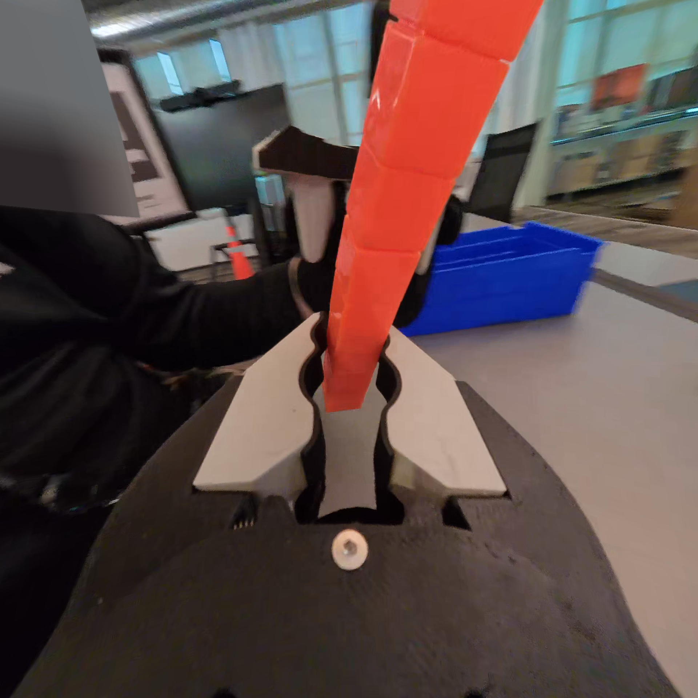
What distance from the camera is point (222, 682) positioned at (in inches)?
1.46

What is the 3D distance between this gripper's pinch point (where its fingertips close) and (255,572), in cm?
11.8

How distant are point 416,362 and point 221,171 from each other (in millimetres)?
4060

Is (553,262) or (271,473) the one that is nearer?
(271,473)

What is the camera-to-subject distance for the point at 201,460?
0.07 metres

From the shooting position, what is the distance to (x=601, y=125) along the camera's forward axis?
390.7 cm

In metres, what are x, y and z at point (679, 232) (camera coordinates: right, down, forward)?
(2.812, -0.991, 2.490)

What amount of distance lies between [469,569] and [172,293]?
0.40m

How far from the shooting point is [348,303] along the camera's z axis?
0.09 meters

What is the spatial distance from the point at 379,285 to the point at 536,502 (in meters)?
0.07

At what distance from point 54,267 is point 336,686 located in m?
0.36

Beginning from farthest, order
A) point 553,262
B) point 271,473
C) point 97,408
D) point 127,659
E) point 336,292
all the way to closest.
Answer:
1. point 553,262
2. point 97,408
3. point 336,292
4. point 271,473
5. point 127,659

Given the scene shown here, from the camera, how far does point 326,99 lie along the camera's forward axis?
424.5 centimetres

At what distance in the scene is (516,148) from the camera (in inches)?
54.20

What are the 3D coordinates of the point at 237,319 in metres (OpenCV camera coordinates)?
(-0.138, -0.036, 0.365)

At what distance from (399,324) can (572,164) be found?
18.489 feet

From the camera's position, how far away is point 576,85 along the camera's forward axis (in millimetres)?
3917

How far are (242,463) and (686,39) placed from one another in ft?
21.81

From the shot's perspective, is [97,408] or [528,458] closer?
[528,458]

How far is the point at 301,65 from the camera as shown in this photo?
4056mm

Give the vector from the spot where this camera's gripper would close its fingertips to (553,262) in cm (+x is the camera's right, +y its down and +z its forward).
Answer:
(26.7, -9.8, 23.1)

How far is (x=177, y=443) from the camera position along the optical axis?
0.07 m

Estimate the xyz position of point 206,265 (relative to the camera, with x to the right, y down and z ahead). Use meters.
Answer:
(-2.348, -1.379, 4.819)

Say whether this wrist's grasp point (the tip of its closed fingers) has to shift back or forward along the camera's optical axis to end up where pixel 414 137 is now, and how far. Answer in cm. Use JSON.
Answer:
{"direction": "back", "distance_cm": 9.5}

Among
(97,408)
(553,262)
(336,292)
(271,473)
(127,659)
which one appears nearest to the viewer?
(127,659)

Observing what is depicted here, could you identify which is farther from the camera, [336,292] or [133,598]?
[336,292]

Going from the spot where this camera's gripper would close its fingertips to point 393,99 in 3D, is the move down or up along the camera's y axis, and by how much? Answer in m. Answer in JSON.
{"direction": "up", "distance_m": 0.031}
